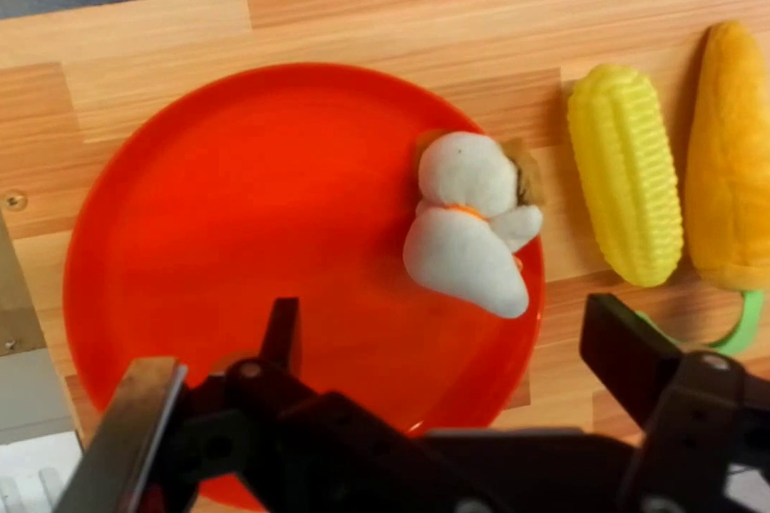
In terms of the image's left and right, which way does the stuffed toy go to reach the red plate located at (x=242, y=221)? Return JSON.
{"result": "left"}

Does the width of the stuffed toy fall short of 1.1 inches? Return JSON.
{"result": false}

